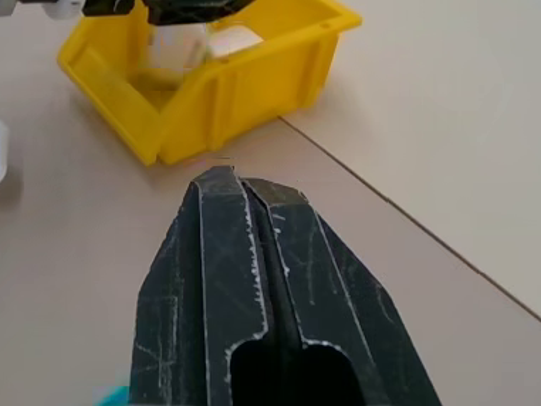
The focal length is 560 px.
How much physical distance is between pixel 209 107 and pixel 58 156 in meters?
0.101

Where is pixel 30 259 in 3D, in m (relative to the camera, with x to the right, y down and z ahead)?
(-0.127, 0.030, 0.288)

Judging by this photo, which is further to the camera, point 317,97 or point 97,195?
point 317,97

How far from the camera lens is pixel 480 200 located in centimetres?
38.4

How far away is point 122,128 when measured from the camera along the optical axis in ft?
1.074

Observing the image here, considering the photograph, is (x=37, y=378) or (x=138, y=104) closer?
(x=37, y=378)

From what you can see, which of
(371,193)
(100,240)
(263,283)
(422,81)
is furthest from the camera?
(422,81)

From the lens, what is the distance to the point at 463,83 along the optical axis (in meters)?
0.479

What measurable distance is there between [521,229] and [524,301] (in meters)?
0.058

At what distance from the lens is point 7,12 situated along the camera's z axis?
0.268m

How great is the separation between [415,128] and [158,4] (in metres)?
0.218

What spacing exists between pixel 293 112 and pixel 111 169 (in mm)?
142

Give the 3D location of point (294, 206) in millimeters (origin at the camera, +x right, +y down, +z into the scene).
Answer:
(3, 0, 78)

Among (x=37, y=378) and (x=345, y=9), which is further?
(x=345, y=9)

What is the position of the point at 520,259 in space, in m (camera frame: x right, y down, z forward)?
(0.147, 0.032, 0.355)

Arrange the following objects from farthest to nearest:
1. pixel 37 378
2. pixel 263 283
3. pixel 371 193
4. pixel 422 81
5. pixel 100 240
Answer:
pixel 422 81
pixel 371 193
pixel 100 240
pixel 37 378
pixel 263 283

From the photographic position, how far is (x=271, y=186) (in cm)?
8.3

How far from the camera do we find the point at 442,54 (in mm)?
506

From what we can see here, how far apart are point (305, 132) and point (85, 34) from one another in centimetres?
16.4

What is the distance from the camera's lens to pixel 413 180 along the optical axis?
0.384m

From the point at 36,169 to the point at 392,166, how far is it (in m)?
0.232

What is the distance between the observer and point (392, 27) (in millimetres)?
526

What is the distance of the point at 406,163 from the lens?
0.394 m
